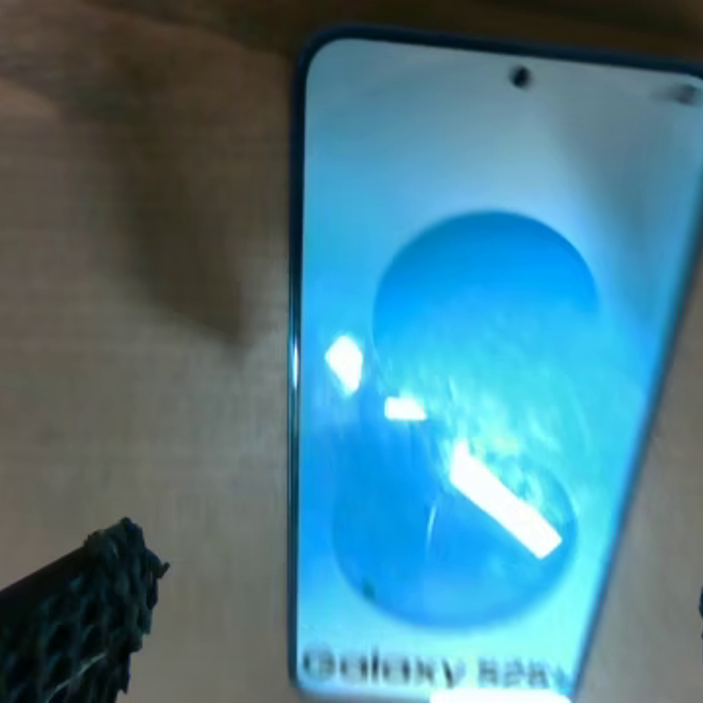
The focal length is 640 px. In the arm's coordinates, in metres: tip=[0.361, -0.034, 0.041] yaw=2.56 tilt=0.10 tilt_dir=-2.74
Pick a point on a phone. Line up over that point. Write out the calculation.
Phone: at (508, 163)
Where the gripper would land: (413, 438)
Gap right in the image ≈ 0.017 m
Gap up in the image ≈ 0.056 m
Image right, in the arm's axes = (cos(yaw), sin(yaw)) = (cos(2.56), sin(2.56)) = (-0.836, 0.549)
Image up, in the arm's axes = (-sin(yaw), cos(yaw)) = (-0.549, -0.836)
Move = gap right · image right + gap up · image up = 0.017 · (-0.836, 0.549) + 0.056 · (-0.549, -0.836) = (-0.045, -0.037) m
Goal = tip + move = (0.361, -0.034) + (-0.045, -0.037) = (0.316, -0.071) m
Distance to move = √((-0.045)² + (-0.037)²) = 0.058 m
Lined up before moving (within 0.02 m)? 0.058 ≥ 0.02, so no
